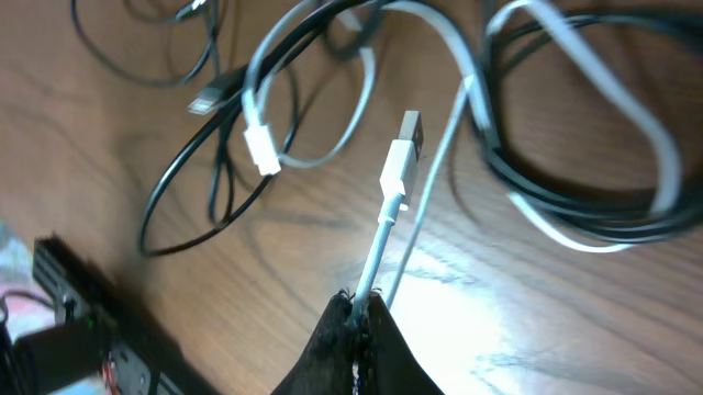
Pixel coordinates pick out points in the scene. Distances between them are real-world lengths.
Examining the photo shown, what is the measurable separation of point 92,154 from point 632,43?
497 mm

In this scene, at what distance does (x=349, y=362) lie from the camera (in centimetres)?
6.6

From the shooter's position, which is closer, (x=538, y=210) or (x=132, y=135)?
(x=538, y=210)

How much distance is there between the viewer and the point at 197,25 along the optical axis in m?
0.30

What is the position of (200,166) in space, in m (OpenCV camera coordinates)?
(-0.129, -0.026, 0.309)

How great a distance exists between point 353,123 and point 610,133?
13.4 cm

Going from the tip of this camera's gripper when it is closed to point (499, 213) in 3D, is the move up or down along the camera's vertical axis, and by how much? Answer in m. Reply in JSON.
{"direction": "up", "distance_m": 0.026}

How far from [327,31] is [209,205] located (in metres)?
0.17

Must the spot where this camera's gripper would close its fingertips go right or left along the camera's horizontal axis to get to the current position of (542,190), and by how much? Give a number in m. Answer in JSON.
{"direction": "right", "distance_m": 0.093}

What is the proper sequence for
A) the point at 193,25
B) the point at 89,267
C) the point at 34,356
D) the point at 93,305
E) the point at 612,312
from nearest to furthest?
the point at 612,312
the point at 193,25
the point at 34,356
the point at 93,305
the point at 89,267

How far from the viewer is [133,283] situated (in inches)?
15.12

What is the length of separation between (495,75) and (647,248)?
0.341 ft

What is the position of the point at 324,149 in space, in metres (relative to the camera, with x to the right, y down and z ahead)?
(-0.016, -0.031, 0.239)

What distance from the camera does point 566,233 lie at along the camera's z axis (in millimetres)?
168

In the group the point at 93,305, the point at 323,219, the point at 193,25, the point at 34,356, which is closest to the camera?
the point at 323,219

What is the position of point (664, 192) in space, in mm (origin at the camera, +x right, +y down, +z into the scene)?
(133, -1, 148)

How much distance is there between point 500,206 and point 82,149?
1.550 ft

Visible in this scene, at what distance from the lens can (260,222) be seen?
275 mm

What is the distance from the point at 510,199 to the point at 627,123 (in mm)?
58

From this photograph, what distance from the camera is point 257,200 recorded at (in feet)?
0.90

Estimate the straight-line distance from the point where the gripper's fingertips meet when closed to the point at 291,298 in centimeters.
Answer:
17.8

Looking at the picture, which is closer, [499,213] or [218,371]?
[499,213]

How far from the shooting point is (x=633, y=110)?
15.2 cm

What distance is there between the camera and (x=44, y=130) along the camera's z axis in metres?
0.48

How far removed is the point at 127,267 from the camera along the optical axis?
389 mm

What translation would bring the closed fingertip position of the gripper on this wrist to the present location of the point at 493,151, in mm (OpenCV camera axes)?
(73, -57, 83)

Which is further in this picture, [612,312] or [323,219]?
[323,219]
